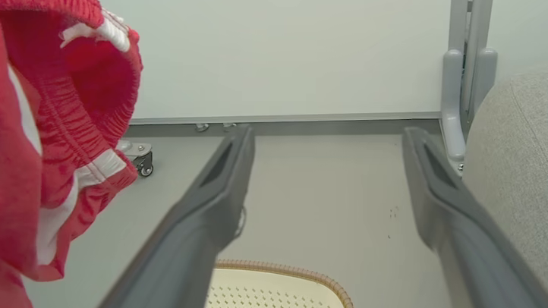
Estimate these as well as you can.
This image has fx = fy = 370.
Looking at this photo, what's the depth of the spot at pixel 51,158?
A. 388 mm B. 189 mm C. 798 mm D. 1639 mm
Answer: B.
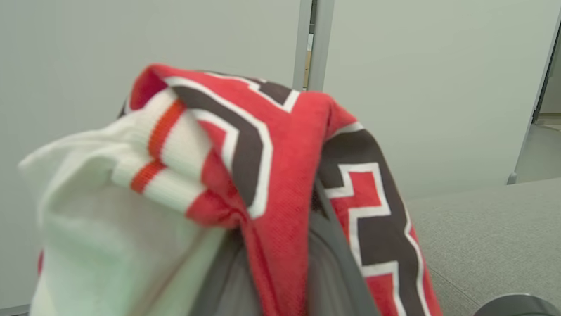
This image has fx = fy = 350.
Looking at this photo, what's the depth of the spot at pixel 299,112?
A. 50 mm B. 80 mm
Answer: B.
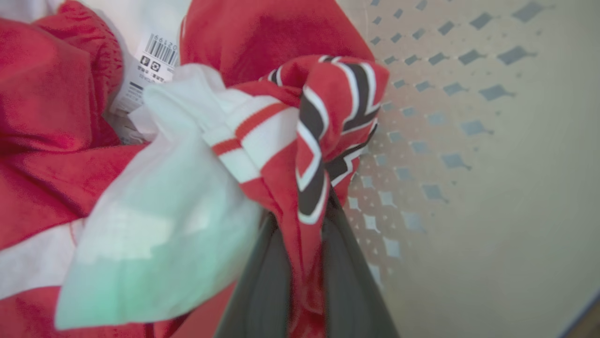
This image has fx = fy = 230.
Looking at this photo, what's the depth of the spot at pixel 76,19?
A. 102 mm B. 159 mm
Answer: A.
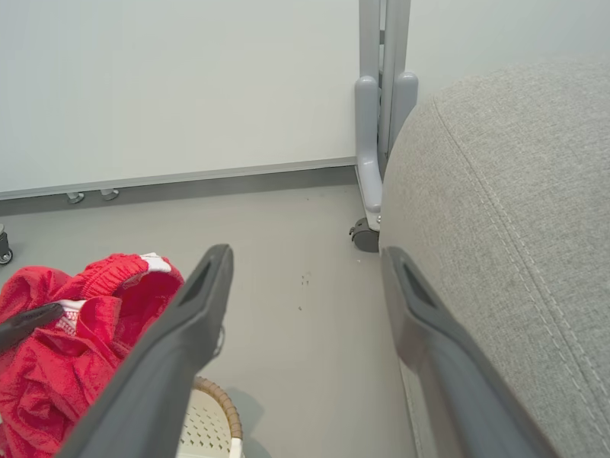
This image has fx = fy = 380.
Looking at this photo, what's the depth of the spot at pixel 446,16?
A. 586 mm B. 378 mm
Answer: A.
